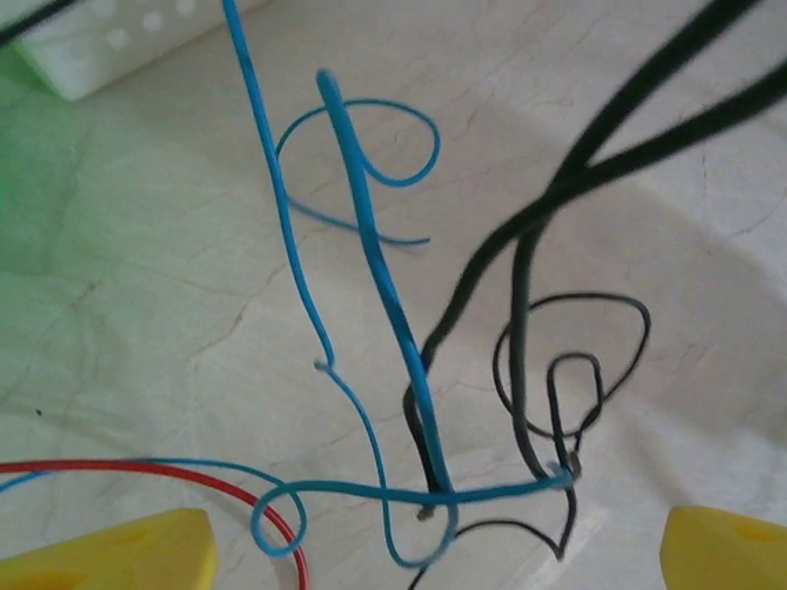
Taken left-right from the claw, the white basket at (99, 40) is located 12.2 centimeters to the left.
Along where the gripper points, the separation between its tips and the white basket at (99, 40) is 15.5 centimeters.
